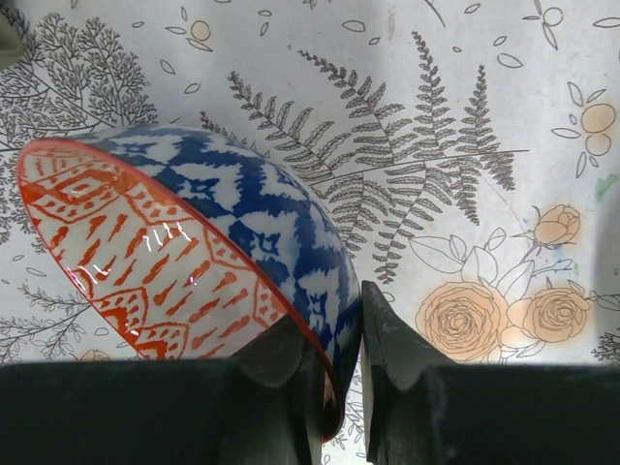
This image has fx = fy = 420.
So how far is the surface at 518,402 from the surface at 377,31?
15 centimetres
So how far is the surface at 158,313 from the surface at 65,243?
4 centimetres
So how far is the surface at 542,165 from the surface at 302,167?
10 centimetres
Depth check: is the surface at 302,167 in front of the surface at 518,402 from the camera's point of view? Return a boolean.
false
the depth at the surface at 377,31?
15 centimetres
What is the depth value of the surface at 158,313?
17 centimetres
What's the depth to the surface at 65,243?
15 centimetres
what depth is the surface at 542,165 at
16 centimetres
